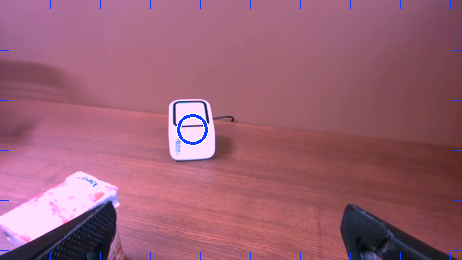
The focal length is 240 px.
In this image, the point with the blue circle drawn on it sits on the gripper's left.
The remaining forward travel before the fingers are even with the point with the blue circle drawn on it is 0.339 m.
